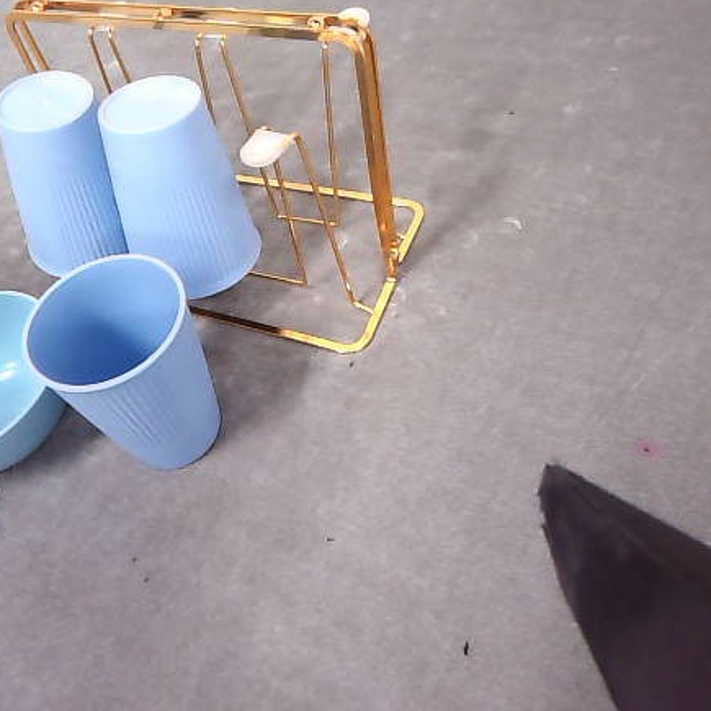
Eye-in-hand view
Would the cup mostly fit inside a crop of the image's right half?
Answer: No
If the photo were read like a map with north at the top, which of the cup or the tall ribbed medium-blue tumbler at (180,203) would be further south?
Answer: The cup
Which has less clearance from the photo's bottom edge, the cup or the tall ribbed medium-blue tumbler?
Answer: The cup
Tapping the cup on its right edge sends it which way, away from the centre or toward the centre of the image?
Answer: Away from the centre
